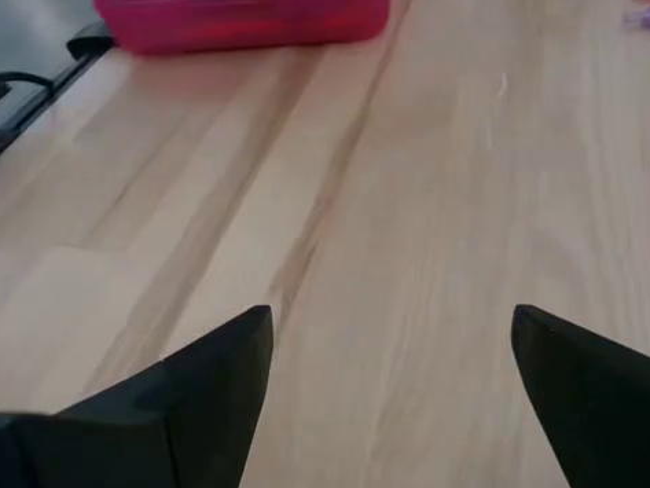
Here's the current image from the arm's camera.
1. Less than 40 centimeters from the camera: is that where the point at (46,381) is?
Yes.
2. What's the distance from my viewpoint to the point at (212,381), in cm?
7.2 centimeters.
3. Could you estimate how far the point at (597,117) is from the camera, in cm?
22.3 centimeters.
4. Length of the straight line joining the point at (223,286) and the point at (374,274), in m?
0.068 meters.
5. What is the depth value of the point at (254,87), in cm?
29.5 centimeters.
